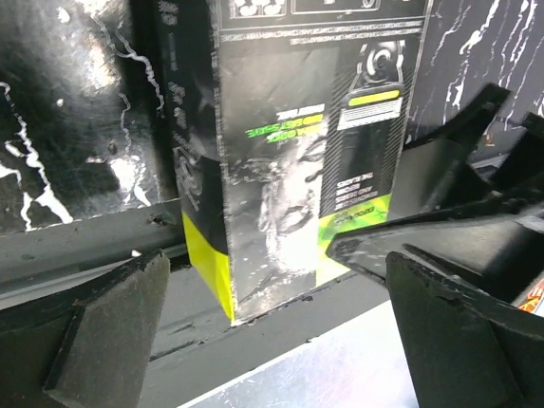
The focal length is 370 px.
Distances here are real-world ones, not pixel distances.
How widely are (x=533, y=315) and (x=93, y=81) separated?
161 millimetres

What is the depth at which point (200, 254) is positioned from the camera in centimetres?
17.6

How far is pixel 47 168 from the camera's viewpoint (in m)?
0.149

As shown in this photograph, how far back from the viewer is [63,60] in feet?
0.446

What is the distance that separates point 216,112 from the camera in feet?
0.397

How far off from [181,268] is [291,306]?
103 millimetres

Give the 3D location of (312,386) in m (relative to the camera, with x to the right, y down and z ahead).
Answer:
(0.041, 0.183, 0.363)

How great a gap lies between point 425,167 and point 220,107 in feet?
0.558

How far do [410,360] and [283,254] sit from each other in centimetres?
7.0

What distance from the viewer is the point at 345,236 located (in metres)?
0.171

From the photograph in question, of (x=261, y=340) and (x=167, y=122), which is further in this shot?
(x=261, y=340)

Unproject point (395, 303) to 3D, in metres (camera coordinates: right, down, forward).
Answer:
(0.047, 0.037, 0.137)

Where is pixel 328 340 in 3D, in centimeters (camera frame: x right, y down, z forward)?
(5.2, 12.5, 33.5)

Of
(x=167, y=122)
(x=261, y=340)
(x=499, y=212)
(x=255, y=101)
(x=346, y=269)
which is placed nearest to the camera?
(x=255, y=101)

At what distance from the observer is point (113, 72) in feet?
0.481

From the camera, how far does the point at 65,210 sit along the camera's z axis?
0.161 meters

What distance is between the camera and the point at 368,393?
46.5cm

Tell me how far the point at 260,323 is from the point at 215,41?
20.6 cm

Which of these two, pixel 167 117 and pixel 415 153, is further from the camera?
pixel 415 153

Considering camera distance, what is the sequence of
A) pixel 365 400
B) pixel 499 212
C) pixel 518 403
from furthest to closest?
pixel 365 400, pixel 499 212, pixel 518 403

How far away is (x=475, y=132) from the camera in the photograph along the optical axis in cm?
22.9

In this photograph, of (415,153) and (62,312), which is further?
(415,153)

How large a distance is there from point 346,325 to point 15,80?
306 mm
